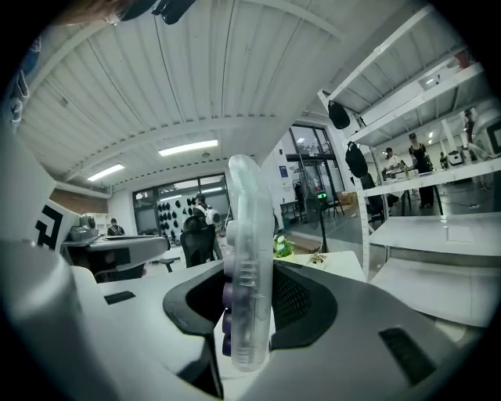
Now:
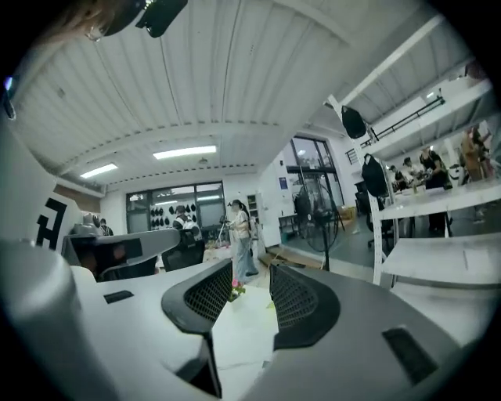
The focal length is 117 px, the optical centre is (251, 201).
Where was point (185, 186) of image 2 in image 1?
[189, 179]
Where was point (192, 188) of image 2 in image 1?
[196, 181]
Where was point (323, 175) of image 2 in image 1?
[323, 161]
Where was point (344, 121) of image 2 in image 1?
[330, 114]
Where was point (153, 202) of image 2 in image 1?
[159, 198]
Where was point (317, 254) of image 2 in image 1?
[318, 236]
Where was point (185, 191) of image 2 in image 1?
[190, 185]
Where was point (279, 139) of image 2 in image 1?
[277, 130]
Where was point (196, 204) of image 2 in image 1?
[200, 196]
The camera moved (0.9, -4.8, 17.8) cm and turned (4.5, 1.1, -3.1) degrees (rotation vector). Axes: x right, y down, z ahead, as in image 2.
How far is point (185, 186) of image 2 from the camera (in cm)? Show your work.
Match in image 1: (189, 179)
Lens distortion: too large to triangulate
Estimated depth ≈ 361.3 cm
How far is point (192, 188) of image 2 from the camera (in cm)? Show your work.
Match in image 1: (196, 181)
Lens distortion: small
Without the rotation = (196, 181) rotated by (-4.5, -1.1, 3.1) degrees = (195, 187)
Parallax in x = 195 - 192 = 3 px, too small to triangulate
Estimated depth ≈ 365.6 cm
